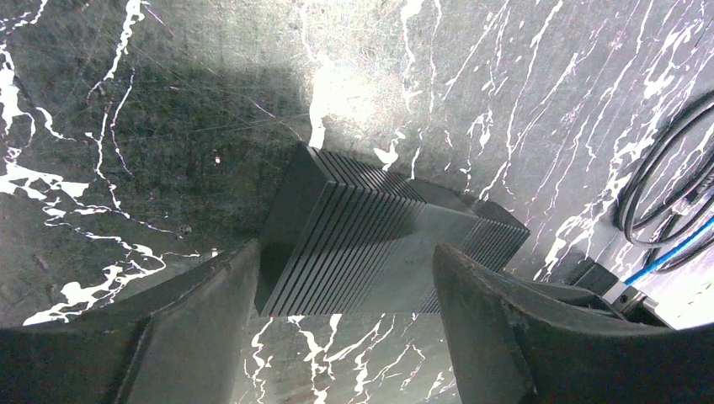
depth excess of the point at (x=352, y=372) over the point at (x=75, y=301): 12.7 centimeters
depth excess of the point at (x=415, y=334) over the box at (x=371, y=236): 12.8 centimeters
depth excess of the point at (x=385, y=105) over the point at (x=232, y=46): 3.6 centimeters
depth excess of the point at (x=99, y=303) over the point at (x=218, y=359): 3.7 centimeters
real distance the box at (x=371, y=236) to the point at (x=415, y=334): 15.8 centimeters
